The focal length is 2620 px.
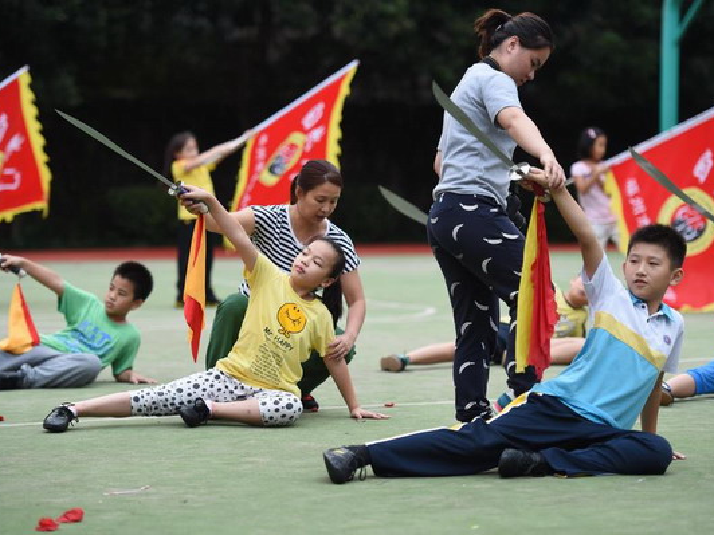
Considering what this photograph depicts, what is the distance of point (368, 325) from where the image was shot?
21.9 metres

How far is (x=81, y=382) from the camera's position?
14.7 metres

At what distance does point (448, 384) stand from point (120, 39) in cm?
3411

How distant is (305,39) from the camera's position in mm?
51509

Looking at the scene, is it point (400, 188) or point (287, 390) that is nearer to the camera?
point (287, 390)

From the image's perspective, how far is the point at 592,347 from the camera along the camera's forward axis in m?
9.60

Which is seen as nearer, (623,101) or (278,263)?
(278,263)

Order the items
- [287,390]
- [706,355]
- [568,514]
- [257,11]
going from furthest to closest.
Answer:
[257,11] → [706,355] → [287,390] → [568,514]

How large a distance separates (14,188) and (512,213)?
462 inches

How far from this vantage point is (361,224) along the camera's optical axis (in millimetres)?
51596

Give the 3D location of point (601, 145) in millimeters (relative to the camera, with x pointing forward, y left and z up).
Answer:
(27677, -2583, 1288)

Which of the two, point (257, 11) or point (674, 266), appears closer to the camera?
point (674, 266)

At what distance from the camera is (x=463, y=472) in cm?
948

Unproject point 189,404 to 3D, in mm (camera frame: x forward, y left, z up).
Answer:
(11855, 755, -618)

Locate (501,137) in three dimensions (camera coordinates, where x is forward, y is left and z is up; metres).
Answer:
(11.14, -0.61, 0.55)

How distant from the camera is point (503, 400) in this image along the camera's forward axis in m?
11.6

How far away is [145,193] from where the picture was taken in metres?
49.0

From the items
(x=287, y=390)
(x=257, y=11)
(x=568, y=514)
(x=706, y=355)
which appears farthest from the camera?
(x=257, y=11)

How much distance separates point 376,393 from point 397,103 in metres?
40.1

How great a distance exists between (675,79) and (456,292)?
91.8 feet

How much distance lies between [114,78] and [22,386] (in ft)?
122

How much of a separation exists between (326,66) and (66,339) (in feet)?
122

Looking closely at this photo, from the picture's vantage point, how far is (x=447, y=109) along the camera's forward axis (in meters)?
10.1
